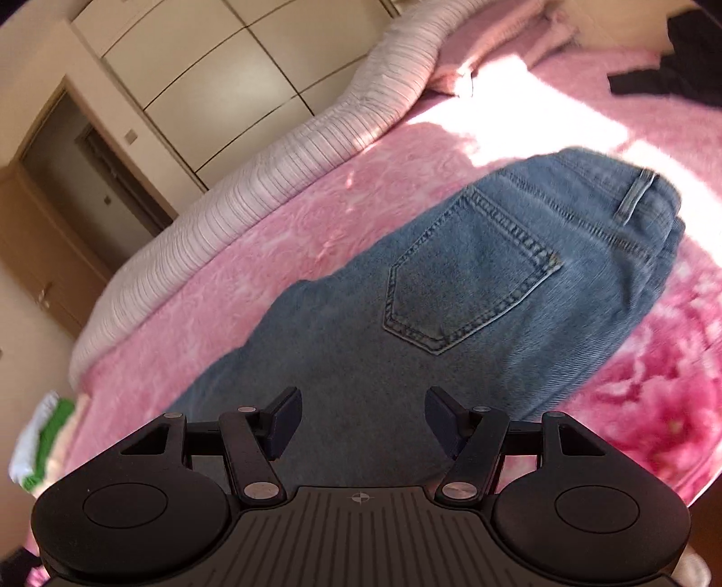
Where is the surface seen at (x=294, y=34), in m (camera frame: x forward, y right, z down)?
(1.488, -0.405, -1.663)

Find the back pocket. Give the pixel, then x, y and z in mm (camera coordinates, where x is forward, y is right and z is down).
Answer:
(469, 271), at (226, 75, -29)

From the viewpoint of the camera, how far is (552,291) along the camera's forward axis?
181 millimetres

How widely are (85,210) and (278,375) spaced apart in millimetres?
3444

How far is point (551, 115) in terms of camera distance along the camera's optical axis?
0.446 metres

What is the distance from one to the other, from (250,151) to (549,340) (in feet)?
7.087

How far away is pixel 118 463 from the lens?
0.055 meters

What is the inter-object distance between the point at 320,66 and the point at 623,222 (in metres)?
2.101

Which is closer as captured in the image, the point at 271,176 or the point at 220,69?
the point at 271,176

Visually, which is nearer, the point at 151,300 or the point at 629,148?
the point at 629,148

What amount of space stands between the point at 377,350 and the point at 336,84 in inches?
82.05

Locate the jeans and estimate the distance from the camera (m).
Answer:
(451, 316), 0.214 m

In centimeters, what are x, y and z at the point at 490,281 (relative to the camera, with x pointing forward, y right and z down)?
(21.2, 8.5, -2.1)

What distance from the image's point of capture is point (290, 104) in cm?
176.3

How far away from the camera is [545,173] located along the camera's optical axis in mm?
240

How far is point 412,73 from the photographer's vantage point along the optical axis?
642mm

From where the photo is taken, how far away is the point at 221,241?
0.685m

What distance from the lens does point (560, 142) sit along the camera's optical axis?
0.374 m

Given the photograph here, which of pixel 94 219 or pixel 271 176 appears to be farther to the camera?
pixel 94 219
